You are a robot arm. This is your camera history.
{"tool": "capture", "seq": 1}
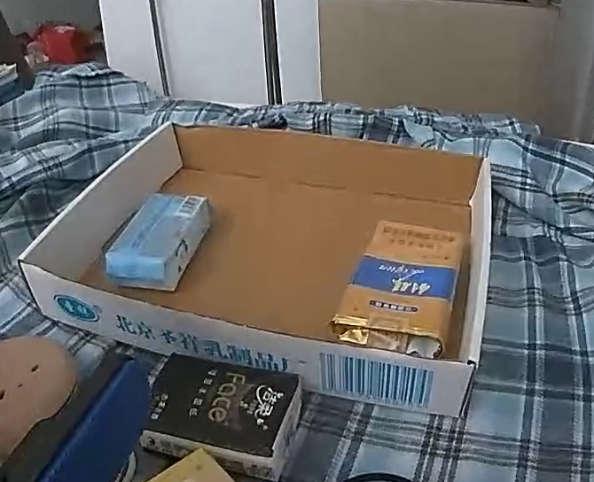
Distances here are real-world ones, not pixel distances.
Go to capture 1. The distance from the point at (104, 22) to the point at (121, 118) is 154.5 cm.
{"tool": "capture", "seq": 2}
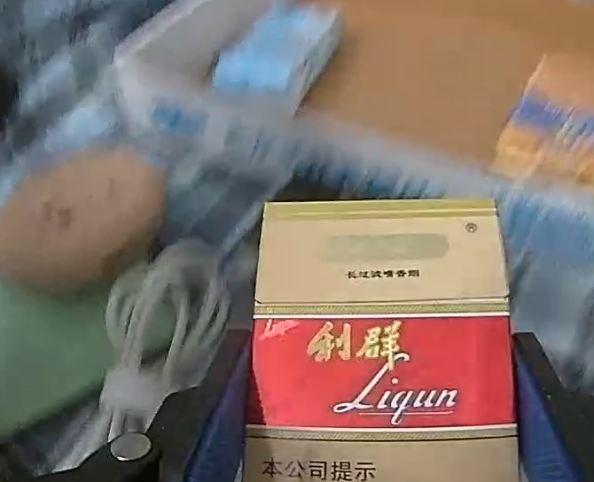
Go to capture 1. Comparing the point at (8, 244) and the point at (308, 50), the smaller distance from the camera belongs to the point at (8, 244).
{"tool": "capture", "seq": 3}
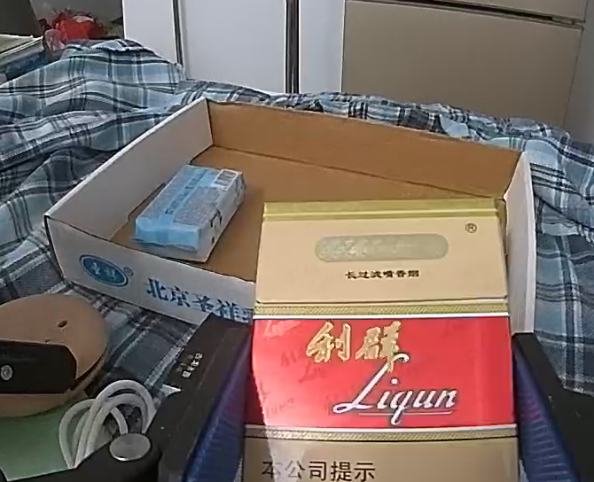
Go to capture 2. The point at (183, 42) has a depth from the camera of 27.0 cm.
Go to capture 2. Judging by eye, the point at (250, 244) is 21.4 cm from the camera.
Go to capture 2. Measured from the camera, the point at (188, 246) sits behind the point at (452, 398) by 11.5 cm.
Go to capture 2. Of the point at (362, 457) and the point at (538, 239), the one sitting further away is the point at (538, 239).
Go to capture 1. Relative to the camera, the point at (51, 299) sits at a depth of 28.0 cm.
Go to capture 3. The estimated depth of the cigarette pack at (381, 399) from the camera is 10.4 cm.
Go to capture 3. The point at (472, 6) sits 102.0 cm from the camera.
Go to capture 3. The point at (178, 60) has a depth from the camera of 183.3 cm.
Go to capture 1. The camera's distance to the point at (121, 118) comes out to 51.1 cm.
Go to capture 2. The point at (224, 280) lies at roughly 20.3 cm from the camera.
